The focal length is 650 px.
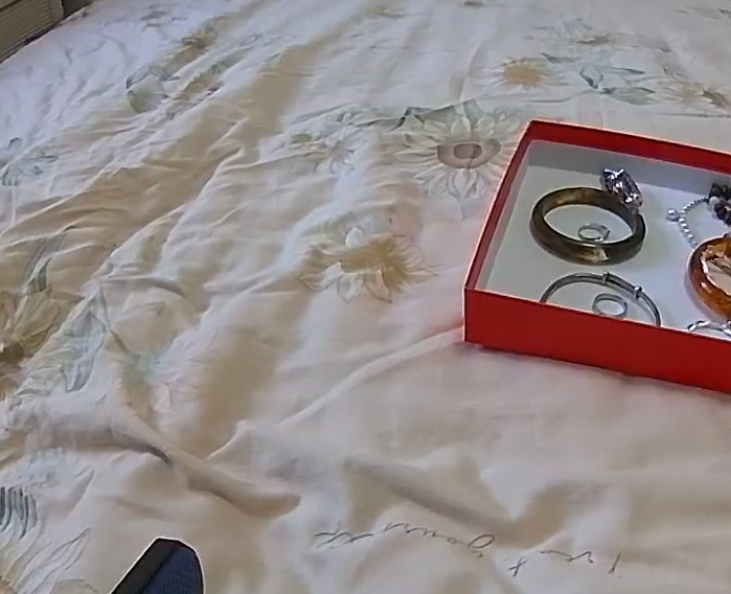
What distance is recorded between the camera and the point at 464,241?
42.4 centimetres

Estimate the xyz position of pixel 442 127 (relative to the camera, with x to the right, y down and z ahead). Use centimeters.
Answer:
(6.4, -14.9, 54.9)

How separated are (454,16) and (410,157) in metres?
0.449

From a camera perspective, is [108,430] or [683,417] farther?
[108,430]

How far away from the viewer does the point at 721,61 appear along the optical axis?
0.690 metres

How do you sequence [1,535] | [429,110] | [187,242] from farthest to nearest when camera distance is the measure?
[429,110] > [187,242] > [1,535]

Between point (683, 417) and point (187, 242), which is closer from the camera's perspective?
point (683, 417)

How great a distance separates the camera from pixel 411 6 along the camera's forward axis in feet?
2.975

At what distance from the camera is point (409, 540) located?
0.842ft

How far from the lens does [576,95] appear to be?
59.0 centimetres

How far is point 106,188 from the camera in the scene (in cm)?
51.5

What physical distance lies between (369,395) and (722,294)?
21.6 centimetres

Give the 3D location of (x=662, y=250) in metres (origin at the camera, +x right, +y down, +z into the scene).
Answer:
(0.194, -0.034, 0.393)

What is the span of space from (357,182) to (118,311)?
19.9cm

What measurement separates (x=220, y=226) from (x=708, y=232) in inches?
13.98

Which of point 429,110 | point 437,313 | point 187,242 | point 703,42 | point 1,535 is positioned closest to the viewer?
point 1,535

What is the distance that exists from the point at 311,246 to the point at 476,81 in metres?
0.314

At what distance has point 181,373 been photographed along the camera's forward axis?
0.356 metres

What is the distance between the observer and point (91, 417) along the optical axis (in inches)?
12.79

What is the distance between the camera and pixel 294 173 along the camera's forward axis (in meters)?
0.526

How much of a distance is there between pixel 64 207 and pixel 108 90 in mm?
320

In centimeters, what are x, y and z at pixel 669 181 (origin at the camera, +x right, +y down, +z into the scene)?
(22.5, -9.1, 44.2)
